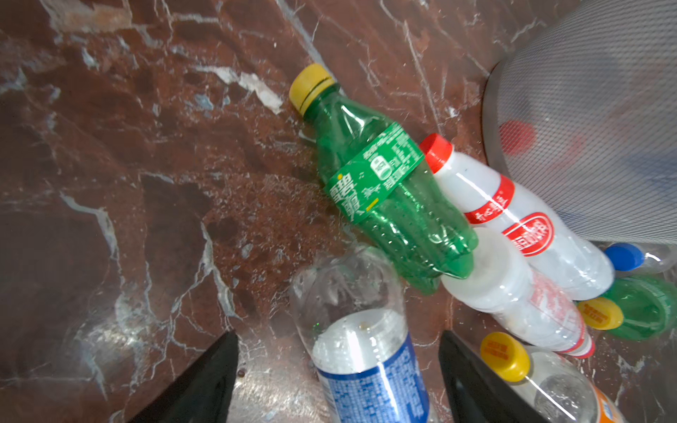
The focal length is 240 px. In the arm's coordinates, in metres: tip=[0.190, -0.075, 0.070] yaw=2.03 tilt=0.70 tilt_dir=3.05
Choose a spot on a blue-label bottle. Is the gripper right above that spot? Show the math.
Blue-label bottle: pixel (370, 366)
Going straight down, the gripper lands at: (292, 304)
Error right in the image ≈ 0.019 m
Error up in the image ≈ -0.012 m
Image right, in the arm's axes = (cos(yaw), sin(yaw)) = (cos(2.03), sin(2.03)) = (-0.443, 0.896)
Image up, in the arm's axes = (-sin(yaw), cos(yaw)) = (-0.896, -0.443)
Move = error right × image right + error up × image up = 0.019 × (-0.443, 0.896) + (-0.012) × (-0.896, -0.443) = (0.002, 0.022) m
New position = tip + move = (0.190, -0.075) + (0.002, 0.022) = (0.192, -0.053) m
Length of the move = √(0.002² + 0.022²) = 0.022 m
Lined up (within 0.02 m)? 0.022 ≥ 0.02, so no
